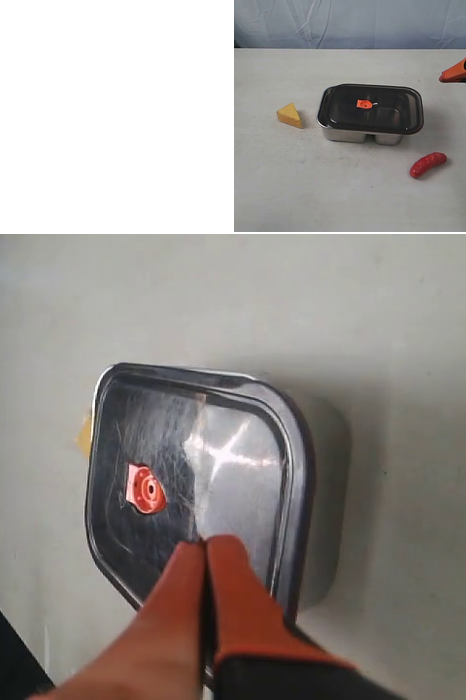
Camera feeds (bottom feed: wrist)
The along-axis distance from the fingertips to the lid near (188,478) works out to 6 in.
